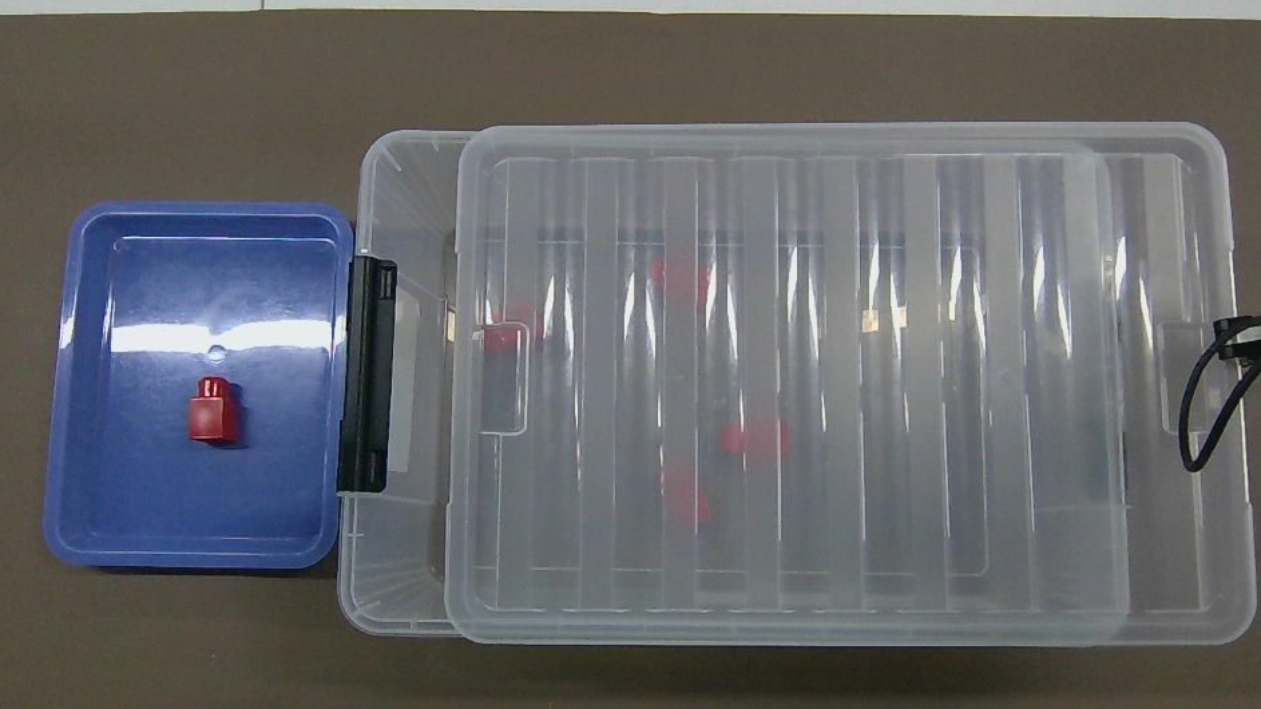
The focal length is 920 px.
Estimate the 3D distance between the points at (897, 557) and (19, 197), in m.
0.872
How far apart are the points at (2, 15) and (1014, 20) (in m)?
1.002
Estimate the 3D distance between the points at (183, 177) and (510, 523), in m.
0.506
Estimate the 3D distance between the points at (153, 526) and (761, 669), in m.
0.572
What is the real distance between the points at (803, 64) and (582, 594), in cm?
55.7
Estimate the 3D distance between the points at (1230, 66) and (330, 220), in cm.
87.6
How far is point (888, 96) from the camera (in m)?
0.887
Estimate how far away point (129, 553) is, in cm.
81.2
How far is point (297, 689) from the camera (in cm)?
82.4
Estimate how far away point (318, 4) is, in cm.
90.0
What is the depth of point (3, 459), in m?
0.848
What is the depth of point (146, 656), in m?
0.827
